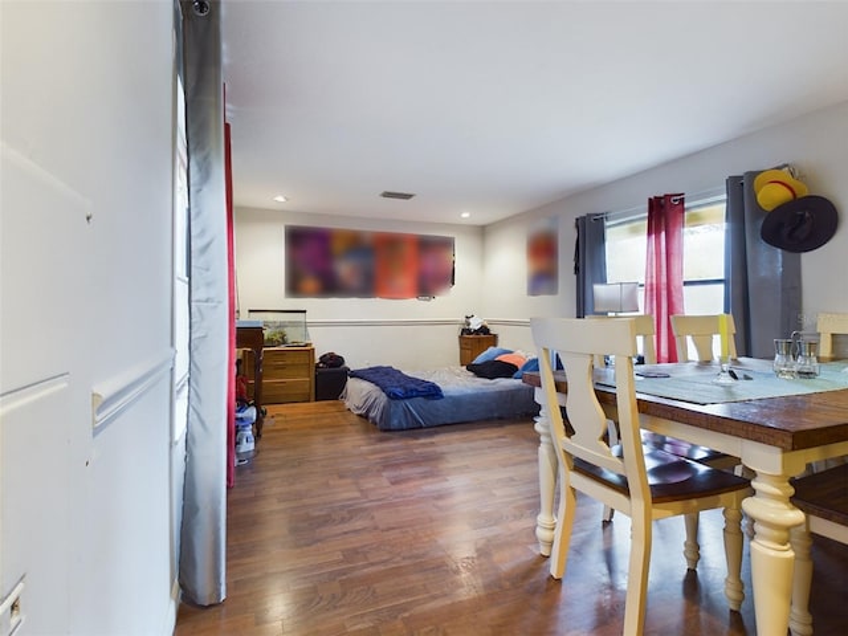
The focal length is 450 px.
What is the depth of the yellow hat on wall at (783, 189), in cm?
280.1
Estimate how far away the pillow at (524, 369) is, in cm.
446.9
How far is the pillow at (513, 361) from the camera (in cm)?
490.2
